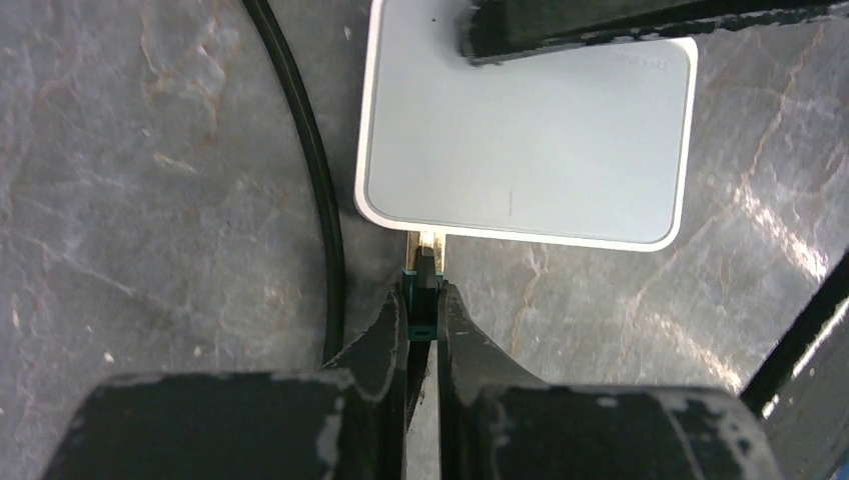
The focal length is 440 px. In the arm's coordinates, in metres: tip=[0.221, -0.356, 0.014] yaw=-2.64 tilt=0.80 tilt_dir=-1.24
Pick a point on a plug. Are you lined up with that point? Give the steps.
Plug: pixel (426, 280)
Going straight down, the gripper lands at: (423, 291)
Offset right in the image ≈ -0.004 m
Offset up in the image ≈ 0.010 m
Image right, in the arm's axes = (cos(yaw), sin(yaw)) = (cos(-2.64), sin(-2.64)) = (-0.877, -0.481)
Image up, in the arm's axes = (-sin(yaw), cos(yaw)) = (0.481, -0.877)
Move = offset right × image right + offset up × image up = -0.004 × (-0.877, -0.481) + 0.010 × (0.481, -0.877) = (0.008, -0.007) m
Goal = tip + move = (0.221, -0.356) + (0.008, -0.007) = (0.229, -0.363) m
Distance to move = √(0.008² + (-0.007)²) = 0.011 m
Lined up (within 0.02 m)? 0.011 < 0.02, so yes
